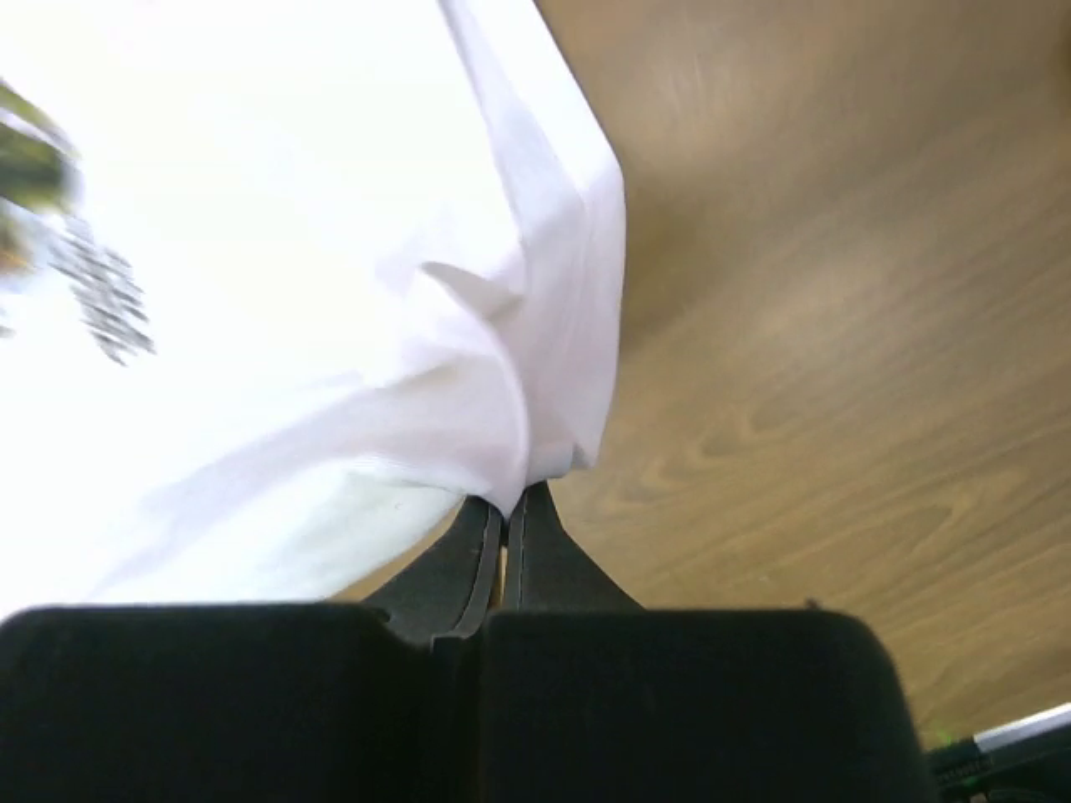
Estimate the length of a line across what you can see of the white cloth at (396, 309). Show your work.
Actual span ≈ 24.1 cm
Opposite edges: (20, 309), (618, 309)
Span in the image = 618 − 20 = 598 px
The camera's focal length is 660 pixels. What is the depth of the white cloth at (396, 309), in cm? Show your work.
Distance from the camera = focal length × actual span ÷ span in the image = 660 × 24.1 ÷ 598 = 26.6 cm
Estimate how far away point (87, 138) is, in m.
0.236
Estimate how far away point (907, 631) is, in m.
0.289
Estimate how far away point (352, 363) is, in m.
0.257
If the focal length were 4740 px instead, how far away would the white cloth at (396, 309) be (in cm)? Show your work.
Distance from the camera = focal length × actual span ÷ span in the image = 4740 × 24.1 ÷ 598 = 191.0 cm
